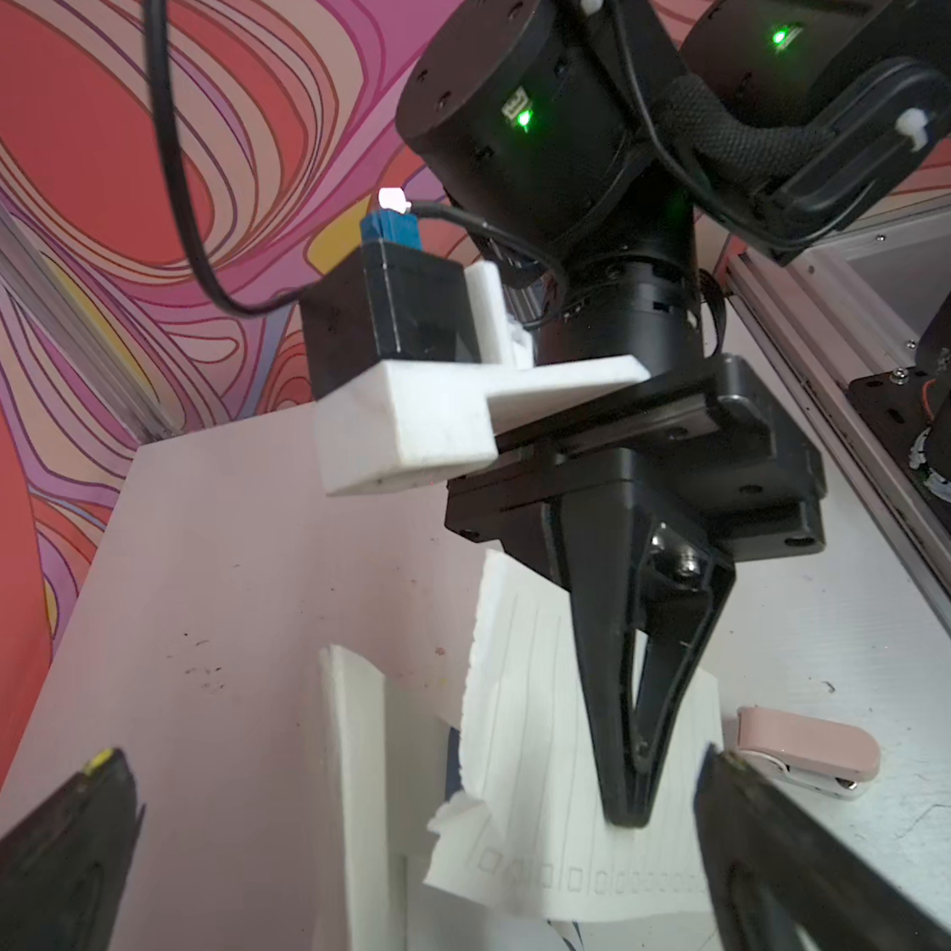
In this picture, how far from the camera is the white receipt seen at (552, 797)? Measure in inches. Leave out the unit.
5

Along the approach axis, how far is the pink stapler seen at (802, 754) ahead of the jaws? Measure in inches. Leave out the unit.
6

